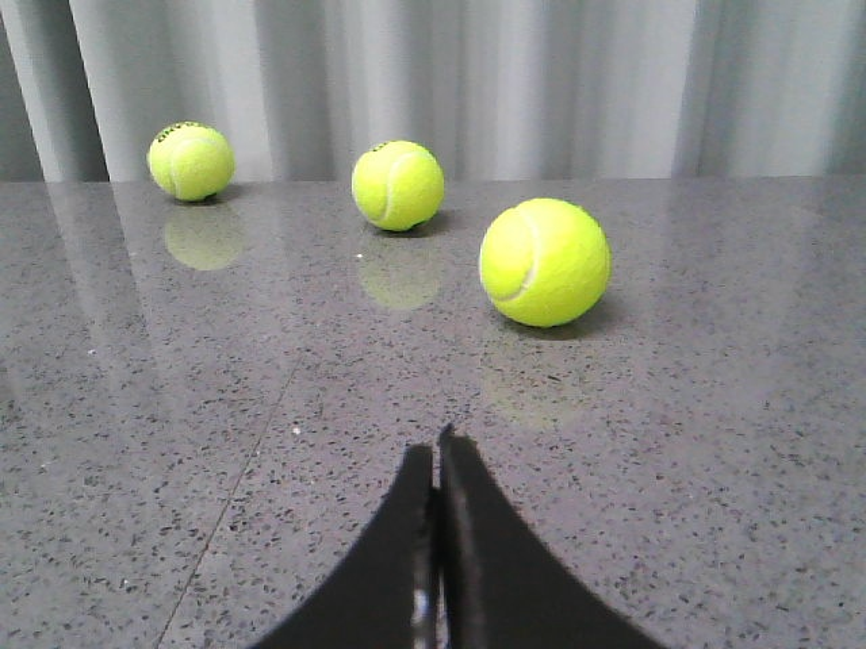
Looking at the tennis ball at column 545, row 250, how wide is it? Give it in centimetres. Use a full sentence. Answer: A gripper closing on the tennis ball at column 545, row 250 needs an opening of about 6.4 centimetres.
